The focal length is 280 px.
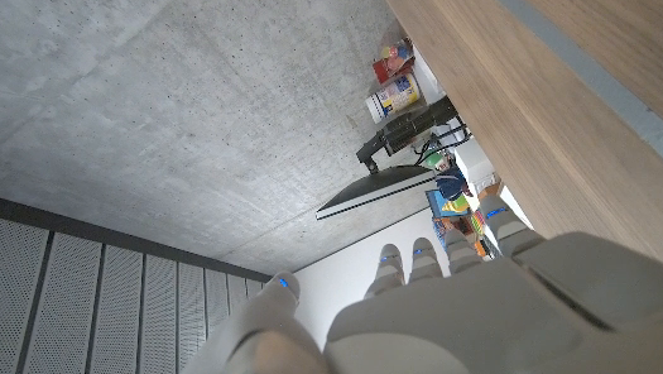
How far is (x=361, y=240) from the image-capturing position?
243.8cm

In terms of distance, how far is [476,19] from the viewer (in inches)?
12.14

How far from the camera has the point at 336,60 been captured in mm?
1076

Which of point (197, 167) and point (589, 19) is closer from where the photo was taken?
point (589, 19)

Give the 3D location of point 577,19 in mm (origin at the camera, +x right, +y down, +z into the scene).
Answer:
(158, -98, 179)

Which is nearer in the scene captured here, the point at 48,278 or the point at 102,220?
the point at 48,278

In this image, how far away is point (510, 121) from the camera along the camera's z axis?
1.061 ft

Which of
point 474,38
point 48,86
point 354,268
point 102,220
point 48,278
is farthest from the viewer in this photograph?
point 354,268

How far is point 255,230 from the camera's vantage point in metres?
1.840

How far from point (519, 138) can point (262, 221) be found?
1.630 meters

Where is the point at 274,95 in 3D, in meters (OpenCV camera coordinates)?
(-0.217, -0.322, 1.120)

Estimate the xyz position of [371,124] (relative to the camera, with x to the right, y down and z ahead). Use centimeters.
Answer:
(20.1, -27.7, 138.5)

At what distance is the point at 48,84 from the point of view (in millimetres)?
893

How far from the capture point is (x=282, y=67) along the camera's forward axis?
3.424 feet

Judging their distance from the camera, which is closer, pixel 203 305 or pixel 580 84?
pixel 580 84

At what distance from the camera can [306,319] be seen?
2.341m

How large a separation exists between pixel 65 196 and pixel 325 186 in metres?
1.165

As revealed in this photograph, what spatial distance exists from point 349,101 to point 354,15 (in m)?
0.326

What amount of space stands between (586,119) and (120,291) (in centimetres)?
174.4

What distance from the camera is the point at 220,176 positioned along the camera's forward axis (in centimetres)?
138.0

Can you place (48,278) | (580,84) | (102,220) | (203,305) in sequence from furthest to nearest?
(203,305), (102,220), (48,278), (580,84)

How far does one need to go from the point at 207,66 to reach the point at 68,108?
0.456 m

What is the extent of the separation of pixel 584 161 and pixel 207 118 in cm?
114.7
